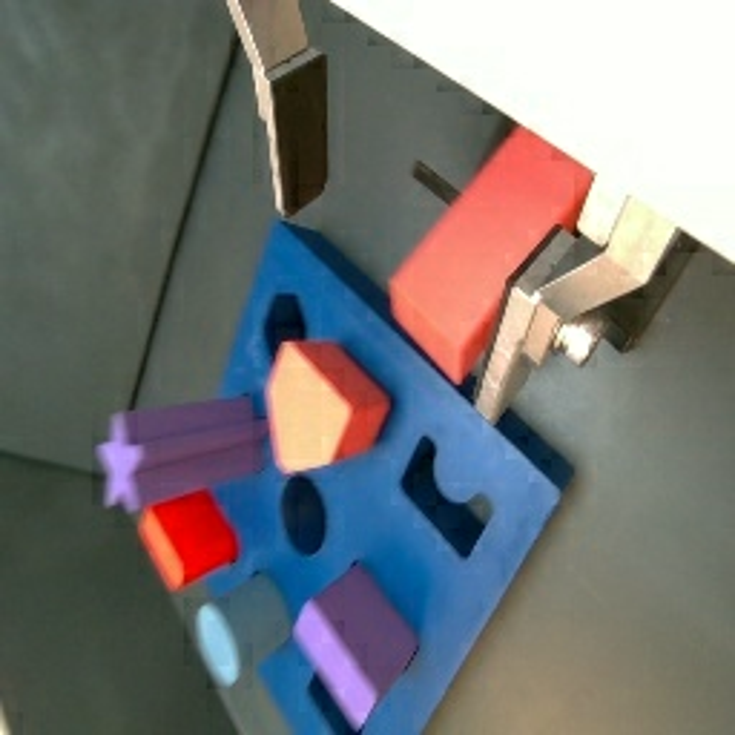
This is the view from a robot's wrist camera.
Report the depth value at the spot at pixel (61,159).
Approximately 40.8 cm.
Is it the case that the spot at pixel (621,84) is closer to the camera than the spot at pixel (538,233)? (yes/no)
yes
What's the front-to-back distance from the spot at pixel (633,165) to the spot at pixel (489,690), relative to the camera?
Estimated 22.9 cm.
Distance of the spot at pixel (320,518) from camera < 50 cm? (yes/no)
yes
